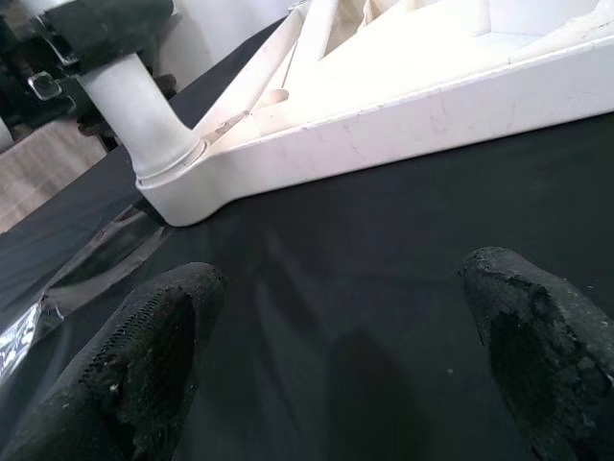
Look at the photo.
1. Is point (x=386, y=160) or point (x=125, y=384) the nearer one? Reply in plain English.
Comparing point (x=386, y=160) with point (x=125, y=384), the nearer to the camera is point (x=125, y=384).
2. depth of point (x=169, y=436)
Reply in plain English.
The scene depth at point (x=169, y=436) is 7.0 centimeters.
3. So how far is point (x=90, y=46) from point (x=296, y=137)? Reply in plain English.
The distance of point (x=90, y=46) from point (x=296, y=137) is about 11.5 centimeters.
